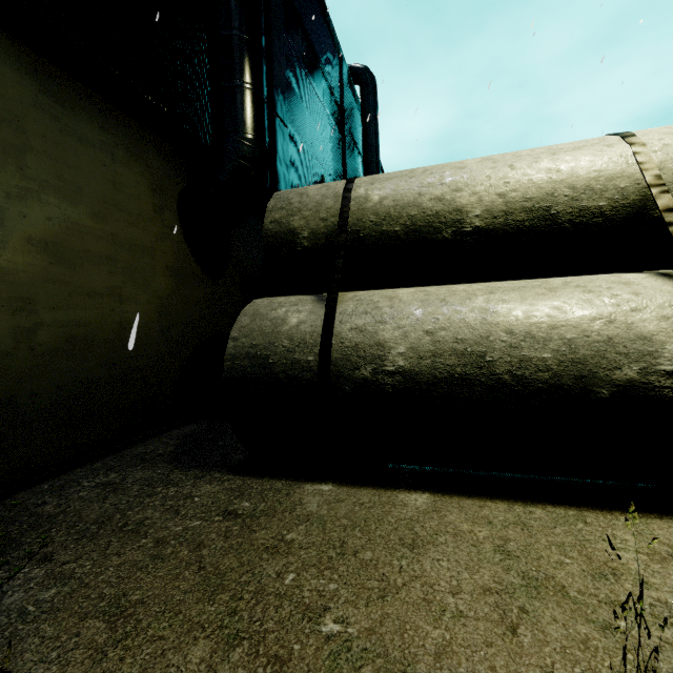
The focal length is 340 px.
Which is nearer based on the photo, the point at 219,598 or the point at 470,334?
the point at 219,598

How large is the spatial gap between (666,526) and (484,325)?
1.92 metres

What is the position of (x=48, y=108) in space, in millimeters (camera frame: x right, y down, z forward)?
(-3425, -2712, 4008)

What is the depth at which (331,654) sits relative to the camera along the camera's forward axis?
159 centimetres

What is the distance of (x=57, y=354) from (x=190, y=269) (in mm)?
2742

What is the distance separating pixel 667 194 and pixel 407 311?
8.61 ft

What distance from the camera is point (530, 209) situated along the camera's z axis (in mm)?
3641

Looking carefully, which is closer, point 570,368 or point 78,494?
point 570,368

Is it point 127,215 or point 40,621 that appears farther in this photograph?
point 127,215

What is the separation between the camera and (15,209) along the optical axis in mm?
3656

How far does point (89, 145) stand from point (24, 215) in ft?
4.62

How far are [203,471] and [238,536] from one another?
141 cm

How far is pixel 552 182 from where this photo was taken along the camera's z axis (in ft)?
11.8

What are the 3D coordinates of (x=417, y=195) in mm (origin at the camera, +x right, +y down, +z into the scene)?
(980, -1701, 4047)

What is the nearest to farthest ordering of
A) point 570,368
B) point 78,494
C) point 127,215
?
1. point 570,368
2. point 78,494
3. point 127,215

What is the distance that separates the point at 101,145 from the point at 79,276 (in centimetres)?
188

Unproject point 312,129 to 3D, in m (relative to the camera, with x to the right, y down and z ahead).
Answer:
(-0.91, -7.92, 12.89)

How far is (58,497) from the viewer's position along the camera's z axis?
10.6 ft

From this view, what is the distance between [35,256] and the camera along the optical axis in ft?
12.6

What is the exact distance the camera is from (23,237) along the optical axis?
3725mm

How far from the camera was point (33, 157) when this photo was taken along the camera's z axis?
3.83m

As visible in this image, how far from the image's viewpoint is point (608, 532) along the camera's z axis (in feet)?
7.89

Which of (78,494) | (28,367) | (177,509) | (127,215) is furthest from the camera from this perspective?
(127,215)
